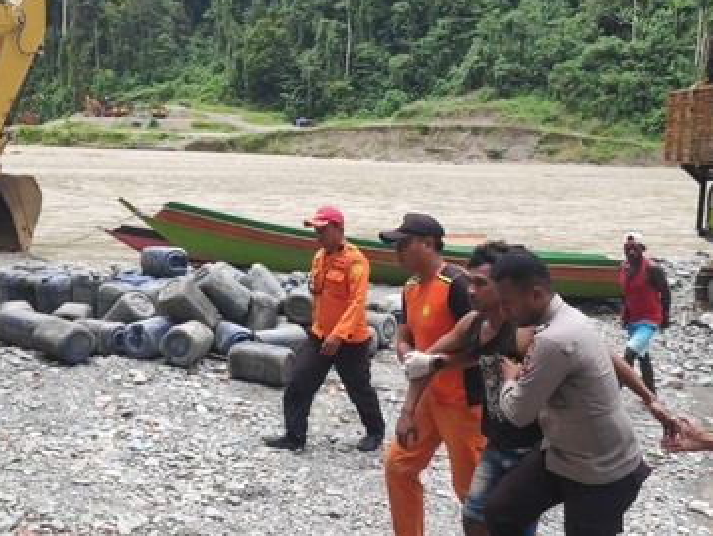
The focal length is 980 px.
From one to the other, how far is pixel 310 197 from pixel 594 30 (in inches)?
1679

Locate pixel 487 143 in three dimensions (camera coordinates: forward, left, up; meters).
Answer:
(59.43, -7.85, 7.40)

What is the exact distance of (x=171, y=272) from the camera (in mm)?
11287

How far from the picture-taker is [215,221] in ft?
44.0

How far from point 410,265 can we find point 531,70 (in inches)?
2558

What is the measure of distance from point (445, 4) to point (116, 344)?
74.0 m

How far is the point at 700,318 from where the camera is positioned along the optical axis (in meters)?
12.8

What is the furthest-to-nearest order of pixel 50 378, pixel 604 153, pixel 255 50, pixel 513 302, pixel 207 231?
1. pixel 255 50
2. pixel 604 153
3. pixel 207 231
4. pixel 50 378
5. pixel 513 302

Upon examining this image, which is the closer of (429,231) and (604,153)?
(429,231)

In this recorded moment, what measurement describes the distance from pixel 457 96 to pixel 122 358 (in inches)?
2486

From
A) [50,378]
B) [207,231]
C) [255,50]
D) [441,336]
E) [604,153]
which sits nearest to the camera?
[441,336]

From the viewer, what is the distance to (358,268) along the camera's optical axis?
6.43m

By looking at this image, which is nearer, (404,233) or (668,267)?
(404,233)

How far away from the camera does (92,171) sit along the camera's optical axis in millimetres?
37830

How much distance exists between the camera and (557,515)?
20.2 feet

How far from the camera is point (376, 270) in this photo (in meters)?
13.8

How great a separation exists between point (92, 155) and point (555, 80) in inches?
1186

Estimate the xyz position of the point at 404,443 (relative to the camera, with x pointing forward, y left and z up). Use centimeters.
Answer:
(456, -22, -82)

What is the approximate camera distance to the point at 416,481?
15.5 ft

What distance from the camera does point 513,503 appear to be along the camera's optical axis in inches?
153

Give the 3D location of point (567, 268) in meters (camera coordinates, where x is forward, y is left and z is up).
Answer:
(12.76, -2.73, -0.02)

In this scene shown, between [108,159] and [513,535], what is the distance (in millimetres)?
44475

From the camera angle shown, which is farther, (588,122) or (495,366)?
(588,122)
